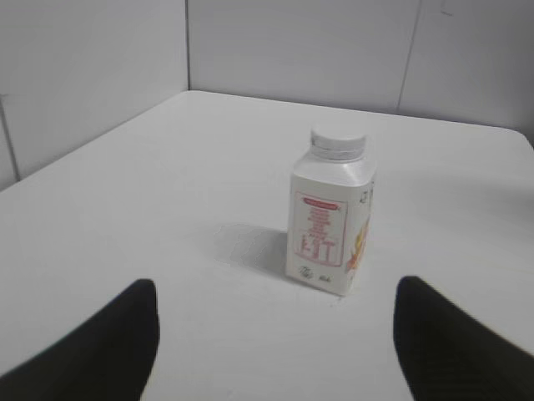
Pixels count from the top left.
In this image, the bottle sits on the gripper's right.
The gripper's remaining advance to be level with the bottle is 20.6 cm.
